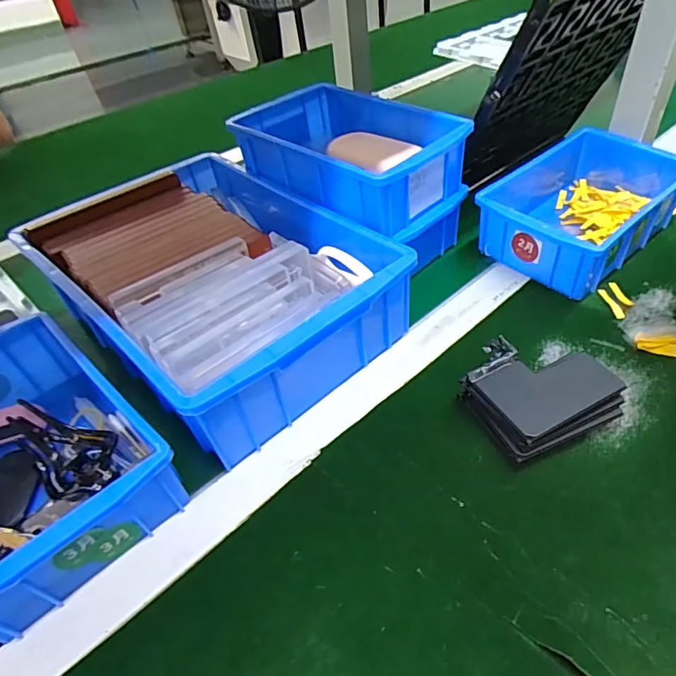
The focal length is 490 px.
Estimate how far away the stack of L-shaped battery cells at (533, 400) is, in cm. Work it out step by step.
Edge pixels: (498, 338), (581, 437)
Real size ≈ 9.5 cm
Size in the image = √((581 − 498)² + (437 − 338)²) = 129 px
Distance = focal length × real size ÷ size in the image = 490 × 9.5 ÷ 129 = 36.1 cm
